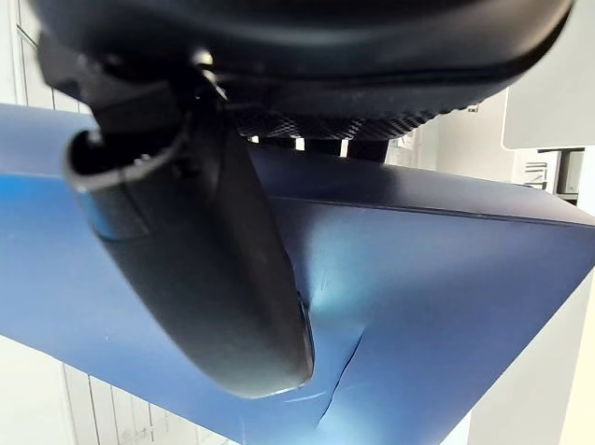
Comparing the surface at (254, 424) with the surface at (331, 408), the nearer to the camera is the surface at (331, 408).
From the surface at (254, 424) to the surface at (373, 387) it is 9.0 cm.
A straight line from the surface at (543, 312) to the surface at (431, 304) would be 4.6 cm long.
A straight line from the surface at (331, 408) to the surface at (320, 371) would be 3.7 cm long.
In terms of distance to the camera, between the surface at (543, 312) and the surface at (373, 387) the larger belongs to the surface at (373, 387).
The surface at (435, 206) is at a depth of 8.1 cm.
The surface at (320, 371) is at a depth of 12.9 cm.
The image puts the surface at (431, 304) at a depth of 9.9 cm.
